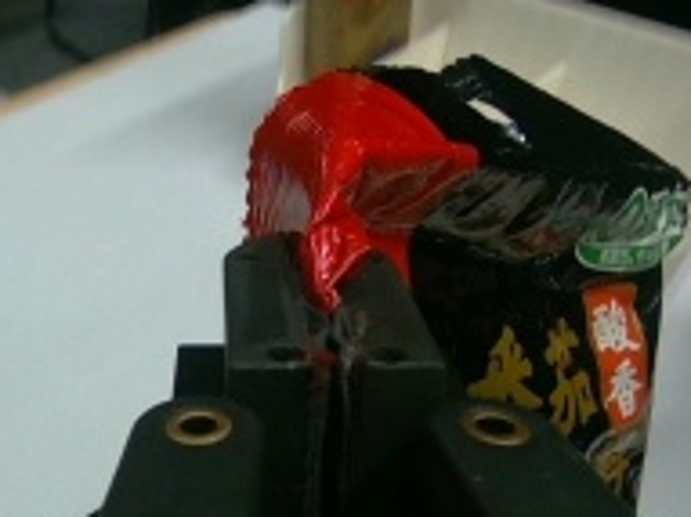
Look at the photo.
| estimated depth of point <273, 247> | 10.3 cm |
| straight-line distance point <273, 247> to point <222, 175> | 36.5 cm |
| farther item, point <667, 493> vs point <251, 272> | point <667, 493> |
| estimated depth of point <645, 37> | 44.4 cm |
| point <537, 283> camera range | 13.9 cm |
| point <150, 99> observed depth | 52.2 cm |
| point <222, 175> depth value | 45.9 cm |
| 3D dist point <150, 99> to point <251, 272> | 45.6 cm |
